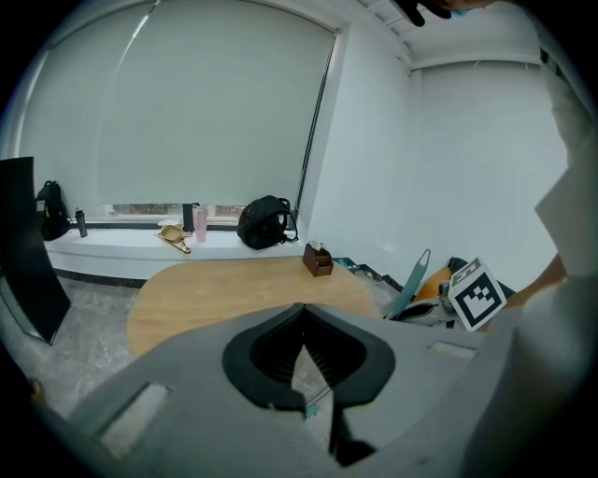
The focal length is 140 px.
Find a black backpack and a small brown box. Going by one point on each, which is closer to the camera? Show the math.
Black backpack: pixel (263, 228), depth ≈ 91.2 cm
Small brown box: pixel (319, 261), depth ≈ 70.9 cm
Depths: 70.9 < 91.2
Closer to the camera: small brown box
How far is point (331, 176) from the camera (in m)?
1.010
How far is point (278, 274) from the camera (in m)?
0.651
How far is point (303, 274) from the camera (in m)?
0.687
